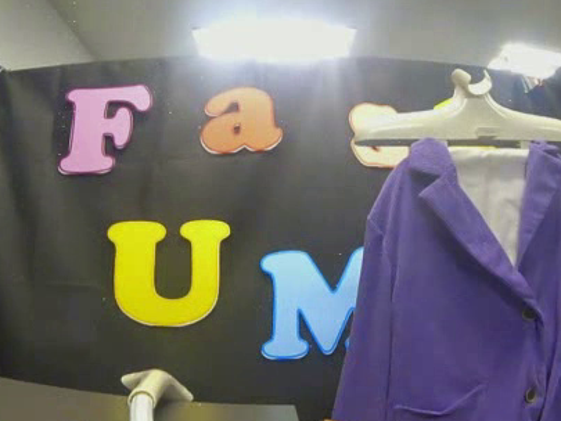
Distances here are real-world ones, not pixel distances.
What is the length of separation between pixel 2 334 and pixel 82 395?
0.556m

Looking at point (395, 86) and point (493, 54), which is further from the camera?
point (493, 54)

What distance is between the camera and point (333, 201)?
1.213 m

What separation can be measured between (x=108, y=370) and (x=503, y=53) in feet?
11.671

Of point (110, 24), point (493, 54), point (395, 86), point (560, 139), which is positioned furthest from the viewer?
point (493, 54)

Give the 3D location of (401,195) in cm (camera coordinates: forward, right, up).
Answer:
(60.2, 16.4, 2.4)

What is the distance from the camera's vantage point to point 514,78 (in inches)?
54.97

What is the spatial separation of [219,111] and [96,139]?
0.360m

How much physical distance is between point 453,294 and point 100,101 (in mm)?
1097

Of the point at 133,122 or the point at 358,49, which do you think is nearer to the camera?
the point at 133,122

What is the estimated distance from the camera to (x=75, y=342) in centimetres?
99.8

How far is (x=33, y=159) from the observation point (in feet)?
3.633

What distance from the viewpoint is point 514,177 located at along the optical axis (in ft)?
1.983

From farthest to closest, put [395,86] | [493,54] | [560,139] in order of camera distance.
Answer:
1. [493,54]
2. [395,86]
3. [560,139]

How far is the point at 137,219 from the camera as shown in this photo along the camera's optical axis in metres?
1.127

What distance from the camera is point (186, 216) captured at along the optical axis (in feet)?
3.778

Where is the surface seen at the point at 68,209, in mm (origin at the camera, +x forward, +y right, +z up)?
(1095, -550, 8)

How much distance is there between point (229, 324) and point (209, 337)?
60 mm

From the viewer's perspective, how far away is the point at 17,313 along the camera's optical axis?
98.3 cm

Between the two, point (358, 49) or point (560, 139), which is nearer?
point (560, 139)

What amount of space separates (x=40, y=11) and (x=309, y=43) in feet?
5.708

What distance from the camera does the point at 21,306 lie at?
99.3 cm

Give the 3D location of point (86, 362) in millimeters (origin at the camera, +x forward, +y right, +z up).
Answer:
(988, -469, -431)
